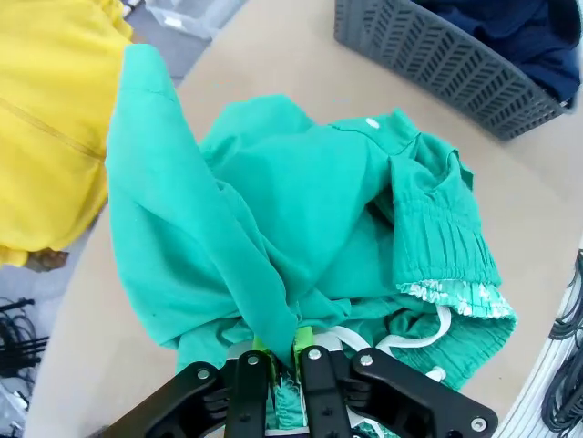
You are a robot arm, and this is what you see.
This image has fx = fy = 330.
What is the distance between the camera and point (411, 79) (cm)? 37.5
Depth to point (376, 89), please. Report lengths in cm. 37.7
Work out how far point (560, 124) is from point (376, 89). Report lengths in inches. 12.3
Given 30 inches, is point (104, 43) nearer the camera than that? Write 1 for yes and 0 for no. 1
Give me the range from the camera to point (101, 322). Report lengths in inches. 13.7
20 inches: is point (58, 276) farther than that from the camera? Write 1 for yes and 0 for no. 1
